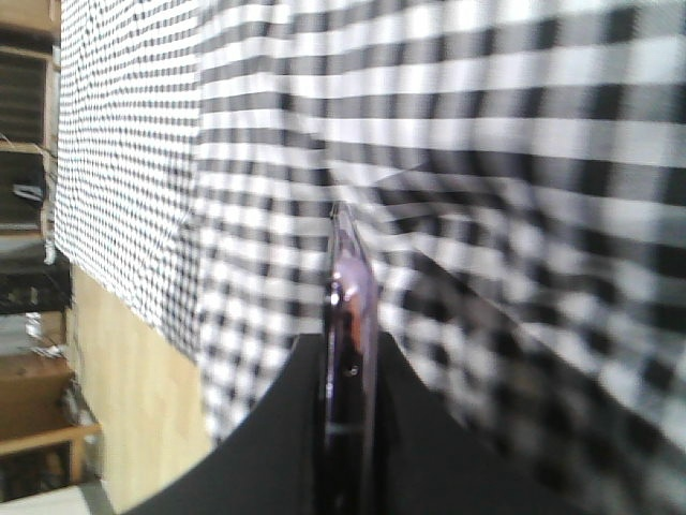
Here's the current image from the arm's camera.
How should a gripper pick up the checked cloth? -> Pinch a raised fold or a free edge of the fabric and lift it gently.
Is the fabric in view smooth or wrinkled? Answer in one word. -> Wrinkled
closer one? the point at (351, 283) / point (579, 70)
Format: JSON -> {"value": "point at (351, 283)"}
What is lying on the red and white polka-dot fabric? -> The fabric isn't red and white with polka dots; it has a black and white checked pattern, and a dark, shiny, narrow object is seen in front of it.
